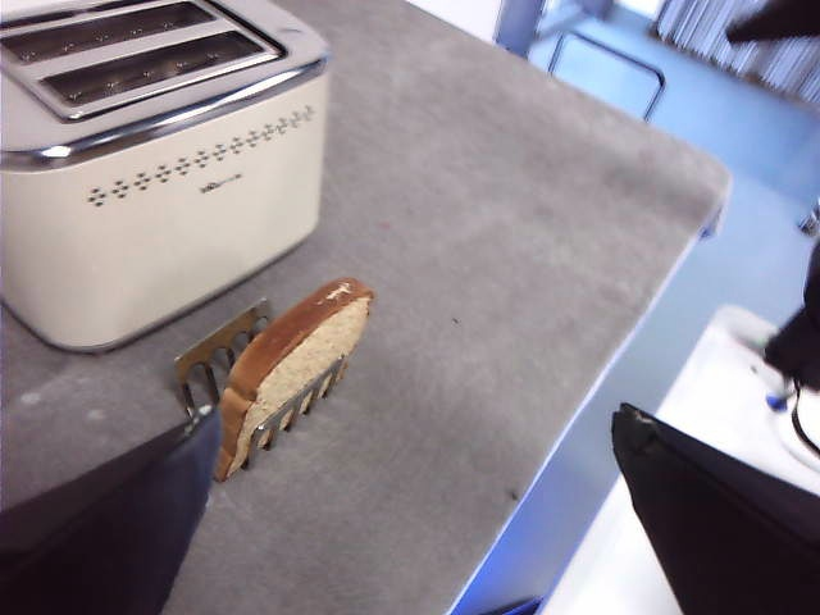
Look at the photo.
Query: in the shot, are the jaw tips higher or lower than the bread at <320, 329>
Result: Lower
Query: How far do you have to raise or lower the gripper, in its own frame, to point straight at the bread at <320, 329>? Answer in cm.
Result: 5.0cm down
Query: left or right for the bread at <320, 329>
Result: Left
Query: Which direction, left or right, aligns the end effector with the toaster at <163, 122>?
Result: Left
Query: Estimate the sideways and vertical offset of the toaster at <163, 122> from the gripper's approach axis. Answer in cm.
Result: 14.5cm to the left, 5.5cm up
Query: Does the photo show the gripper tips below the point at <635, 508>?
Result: No
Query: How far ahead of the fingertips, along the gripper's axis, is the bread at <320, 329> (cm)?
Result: About 17.8cm
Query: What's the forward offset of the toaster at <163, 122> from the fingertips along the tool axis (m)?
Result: About 0.232m
